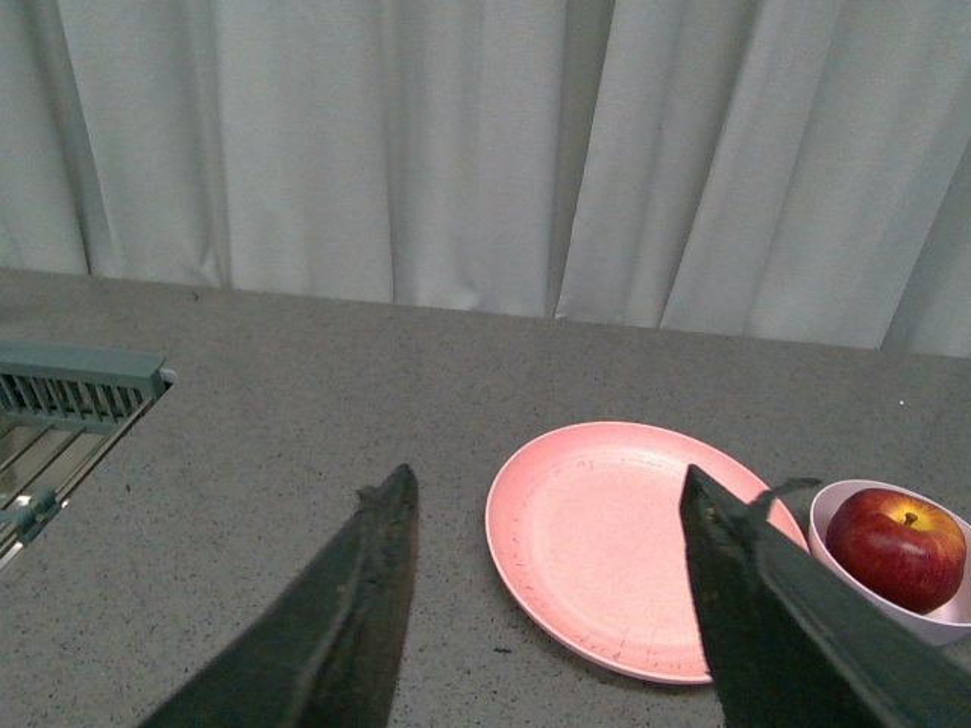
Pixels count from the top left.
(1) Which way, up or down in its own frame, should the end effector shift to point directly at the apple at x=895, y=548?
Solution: down
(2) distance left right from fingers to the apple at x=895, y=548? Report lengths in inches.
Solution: 9.9 inches to the right
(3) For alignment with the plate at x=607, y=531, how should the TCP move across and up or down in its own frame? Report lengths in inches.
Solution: 3.3 inches to the right and 10.4 inches down
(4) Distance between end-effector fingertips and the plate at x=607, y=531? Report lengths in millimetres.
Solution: about 378 millimetres
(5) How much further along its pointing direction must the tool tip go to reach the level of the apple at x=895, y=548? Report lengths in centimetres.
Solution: about 19.4 centimetres
